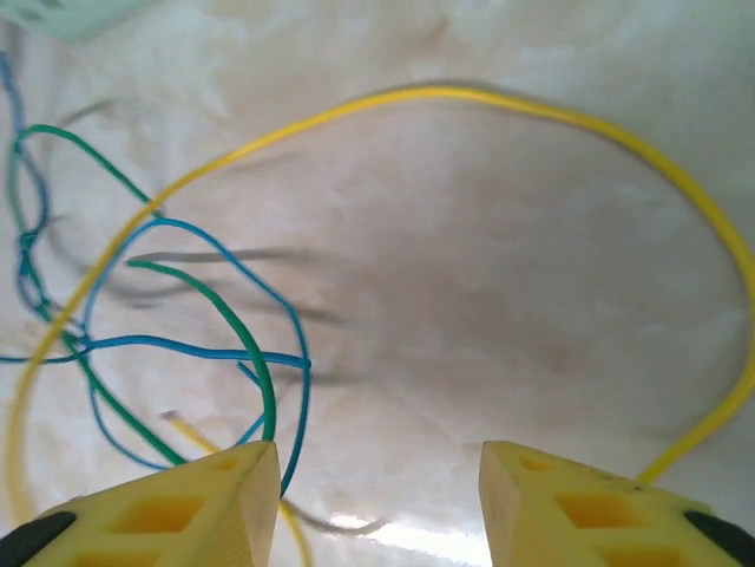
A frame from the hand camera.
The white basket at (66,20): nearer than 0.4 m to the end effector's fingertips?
Yes.

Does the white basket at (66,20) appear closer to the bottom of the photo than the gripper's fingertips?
No.

